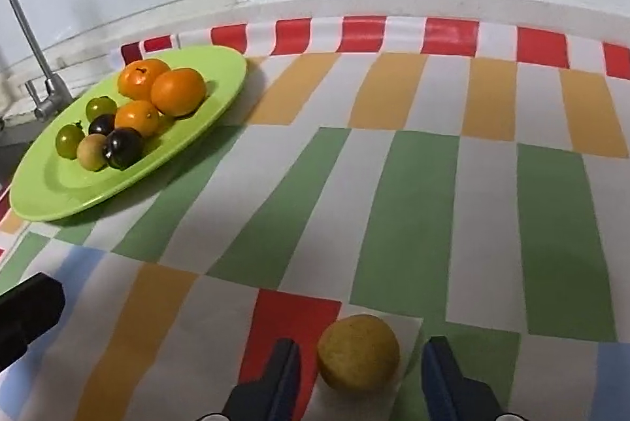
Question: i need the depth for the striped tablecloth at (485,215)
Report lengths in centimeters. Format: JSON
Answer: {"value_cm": 17.5}

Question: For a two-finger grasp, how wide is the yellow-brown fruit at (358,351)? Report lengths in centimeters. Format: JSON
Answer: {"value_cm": 2.6}

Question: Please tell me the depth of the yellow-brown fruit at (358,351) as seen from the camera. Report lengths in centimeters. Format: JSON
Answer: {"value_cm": 11.6}

